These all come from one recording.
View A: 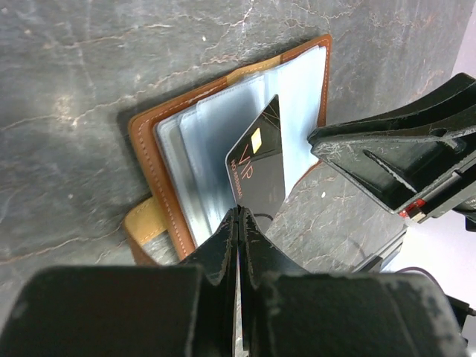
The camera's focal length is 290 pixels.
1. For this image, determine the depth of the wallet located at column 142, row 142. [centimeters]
12.4 cm
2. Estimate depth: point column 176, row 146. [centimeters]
13.0 cm
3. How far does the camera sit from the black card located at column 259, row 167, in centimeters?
16.8 cm
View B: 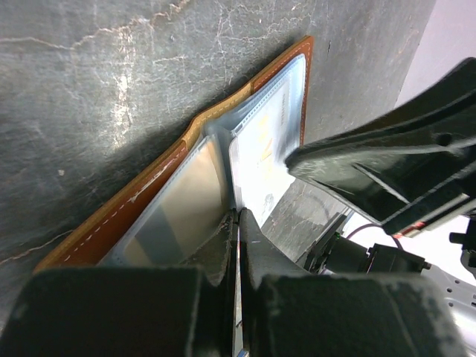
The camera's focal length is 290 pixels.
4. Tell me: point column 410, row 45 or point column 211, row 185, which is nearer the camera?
point column 211, row 185
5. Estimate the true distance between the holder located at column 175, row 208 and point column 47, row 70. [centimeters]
5.5 cm
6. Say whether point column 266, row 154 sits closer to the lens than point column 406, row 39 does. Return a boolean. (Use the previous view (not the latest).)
true
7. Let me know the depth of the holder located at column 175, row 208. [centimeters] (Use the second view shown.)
10.3 cm
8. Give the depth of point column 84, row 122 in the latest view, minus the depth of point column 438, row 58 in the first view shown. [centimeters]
-39.5 cm
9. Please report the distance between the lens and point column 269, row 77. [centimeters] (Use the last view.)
13.3 cm
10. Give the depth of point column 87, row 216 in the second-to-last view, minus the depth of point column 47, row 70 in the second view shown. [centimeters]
5.7 cm
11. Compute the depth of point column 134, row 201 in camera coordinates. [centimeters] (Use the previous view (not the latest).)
13.6 cm
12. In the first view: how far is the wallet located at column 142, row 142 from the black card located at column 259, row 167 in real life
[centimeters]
6.9 cm
